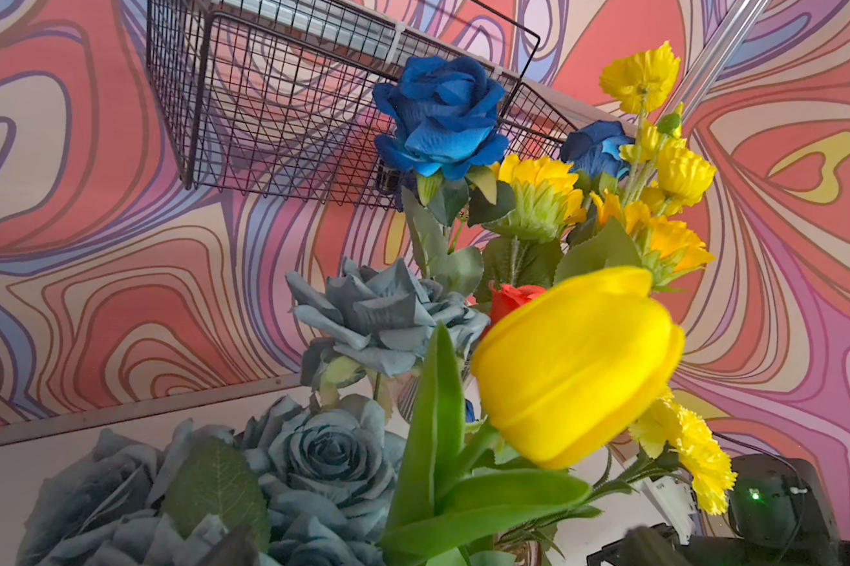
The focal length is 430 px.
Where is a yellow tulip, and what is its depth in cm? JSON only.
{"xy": [569, 381], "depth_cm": 8.6}
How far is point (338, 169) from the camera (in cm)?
50.0
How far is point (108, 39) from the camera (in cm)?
32.9
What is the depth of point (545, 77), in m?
0.586
